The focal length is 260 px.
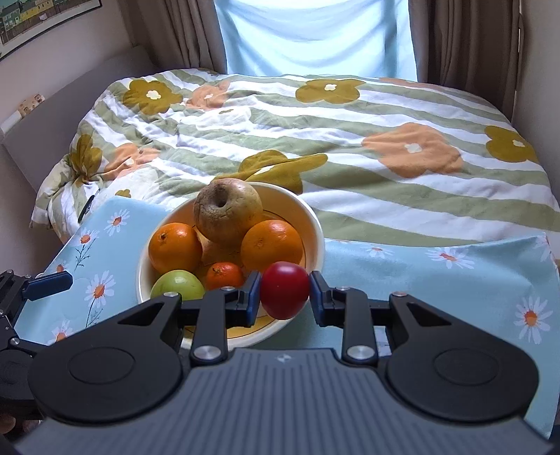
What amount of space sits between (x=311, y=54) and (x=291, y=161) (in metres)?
0.990

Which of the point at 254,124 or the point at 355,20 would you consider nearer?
the point at 254,124

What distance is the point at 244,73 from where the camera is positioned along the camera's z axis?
148.6cm

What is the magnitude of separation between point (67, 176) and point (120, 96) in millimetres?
474

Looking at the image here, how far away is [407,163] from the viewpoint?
23.12 inches

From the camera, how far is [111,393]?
0.117 ft

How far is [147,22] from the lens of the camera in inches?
44.53

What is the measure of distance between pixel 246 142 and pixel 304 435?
0.833 m

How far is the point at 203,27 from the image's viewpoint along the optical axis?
1.197m

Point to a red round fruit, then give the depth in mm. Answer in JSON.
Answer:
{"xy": [285, 291], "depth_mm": 124}

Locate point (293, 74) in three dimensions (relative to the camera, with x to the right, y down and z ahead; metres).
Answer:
(0.048, -0.677, 1.122)

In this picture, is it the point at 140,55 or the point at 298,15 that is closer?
the point at 298,15

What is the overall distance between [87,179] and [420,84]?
1.502 metres

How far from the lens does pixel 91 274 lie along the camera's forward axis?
30.0 centimetres

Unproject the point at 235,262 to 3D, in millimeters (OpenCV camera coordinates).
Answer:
(-49, 48, 266)

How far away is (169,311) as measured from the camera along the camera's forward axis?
0.257ft

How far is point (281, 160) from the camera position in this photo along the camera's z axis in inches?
27.52

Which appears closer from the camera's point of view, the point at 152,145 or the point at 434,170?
the point at 434,170
